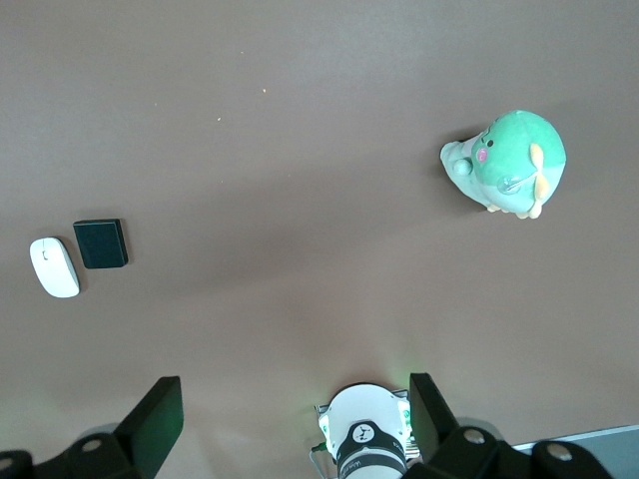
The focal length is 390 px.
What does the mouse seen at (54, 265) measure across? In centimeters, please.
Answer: 7 cm
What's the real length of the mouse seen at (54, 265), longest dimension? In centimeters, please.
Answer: 11 cm
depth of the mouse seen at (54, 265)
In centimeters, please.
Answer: 66 cm
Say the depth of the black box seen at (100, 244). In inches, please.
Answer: 26 in
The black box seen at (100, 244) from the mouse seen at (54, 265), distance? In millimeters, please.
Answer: 94 mm
